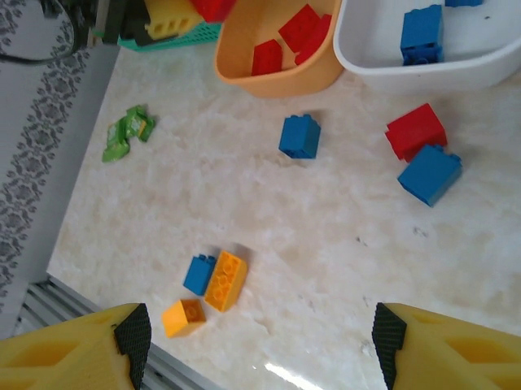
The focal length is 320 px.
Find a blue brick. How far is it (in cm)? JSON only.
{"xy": [433, 171], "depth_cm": 26.1}
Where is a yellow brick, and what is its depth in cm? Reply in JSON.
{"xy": [183, 317], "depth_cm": 37.4}
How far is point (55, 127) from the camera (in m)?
0.682
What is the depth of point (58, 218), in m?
0.708
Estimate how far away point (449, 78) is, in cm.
26.0
